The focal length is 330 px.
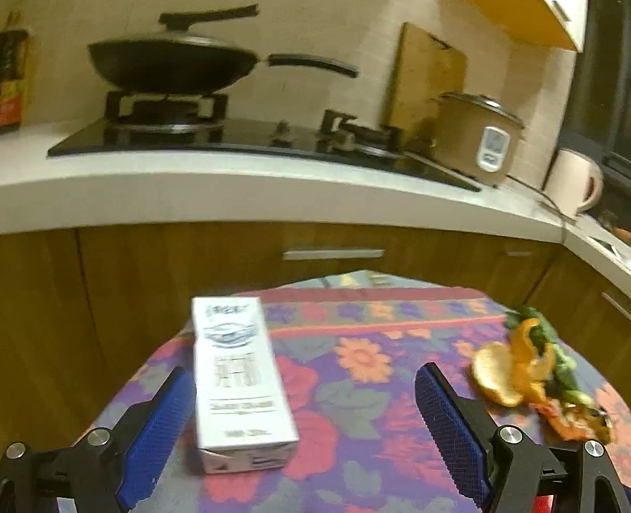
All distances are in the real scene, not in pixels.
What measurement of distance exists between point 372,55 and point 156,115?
0.708 m

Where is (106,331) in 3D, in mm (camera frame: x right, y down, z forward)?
(-253, 85, 325)

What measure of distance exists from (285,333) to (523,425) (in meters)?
0.247

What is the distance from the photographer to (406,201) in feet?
1.346

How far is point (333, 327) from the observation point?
1.017 feet

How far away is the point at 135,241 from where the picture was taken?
29.4cm

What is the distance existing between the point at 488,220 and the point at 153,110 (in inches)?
24.21

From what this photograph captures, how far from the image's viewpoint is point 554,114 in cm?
106.5

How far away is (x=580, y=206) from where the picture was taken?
824 millimetres

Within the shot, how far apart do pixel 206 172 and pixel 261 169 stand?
0.197 ft

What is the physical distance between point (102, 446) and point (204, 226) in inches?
10.99

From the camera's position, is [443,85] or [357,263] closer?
[357,263]

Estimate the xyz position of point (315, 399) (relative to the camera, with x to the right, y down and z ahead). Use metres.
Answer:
(0.001, 0.108, 0.230)

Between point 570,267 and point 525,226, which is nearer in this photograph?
point 525,226

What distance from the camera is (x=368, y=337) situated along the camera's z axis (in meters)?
0.306

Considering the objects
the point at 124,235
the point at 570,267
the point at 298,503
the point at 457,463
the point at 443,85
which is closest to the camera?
the point at 457,463

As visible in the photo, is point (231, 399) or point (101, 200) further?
point (101, 200)

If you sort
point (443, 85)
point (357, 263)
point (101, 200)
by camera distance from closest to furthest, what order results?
point (101, 200) < point (357, 263) < point (443, 85)

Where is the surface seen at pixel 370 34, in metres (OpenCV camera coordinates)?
(0.171, -0.692, 0.823)

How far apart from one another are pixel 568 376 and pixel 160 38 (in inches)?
25.78

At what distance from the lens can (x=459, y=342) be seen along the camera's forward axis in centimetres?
32.4

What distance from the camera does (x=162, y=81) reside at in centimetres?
42.8

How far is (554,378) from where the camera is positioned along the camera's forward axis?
0.251m
